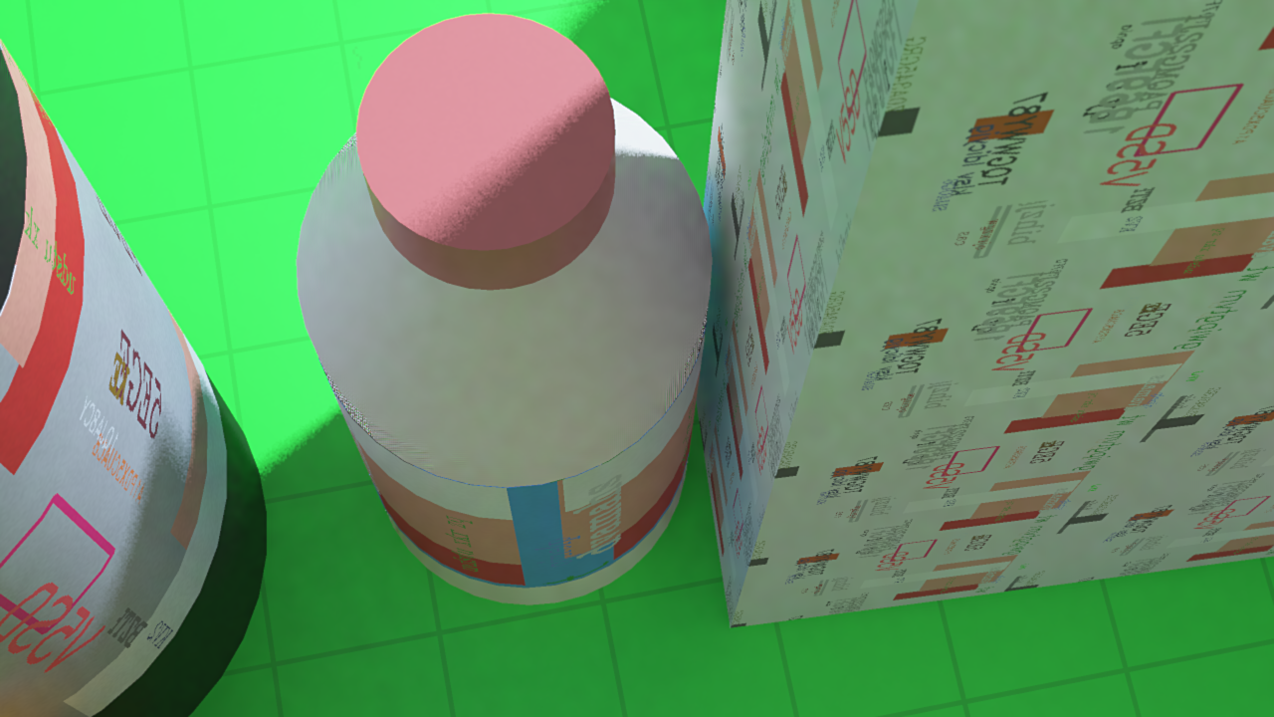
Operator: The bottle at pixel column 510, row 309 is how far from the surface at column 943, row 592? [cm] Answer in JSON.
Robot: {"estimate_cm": 13.1}
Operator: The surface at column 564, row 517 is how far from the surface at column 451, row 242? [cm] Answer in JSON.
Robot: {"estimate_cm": 7.9}
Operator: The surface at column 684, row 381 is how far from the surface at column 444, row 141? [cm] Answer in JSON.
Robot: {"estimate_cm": 6.2}
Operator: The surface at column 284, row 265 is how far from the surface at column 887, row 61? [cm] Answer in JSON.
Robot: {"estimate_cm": 24.0}
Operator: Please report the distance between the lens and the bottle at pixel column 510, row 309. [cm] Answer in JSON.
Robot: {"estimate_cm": 24.6}
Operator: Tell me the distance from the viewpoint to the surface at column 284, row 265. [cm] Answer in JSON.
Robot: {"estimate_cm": 37.4}
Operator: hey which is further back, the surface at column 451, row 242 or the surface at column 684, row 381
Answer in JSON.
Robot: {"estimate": "surface at column 684, row 381"}
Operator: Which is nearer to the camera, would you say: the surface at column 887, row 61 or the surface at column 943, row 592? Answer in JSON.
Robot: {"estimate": "surface at column 887, row 61"}
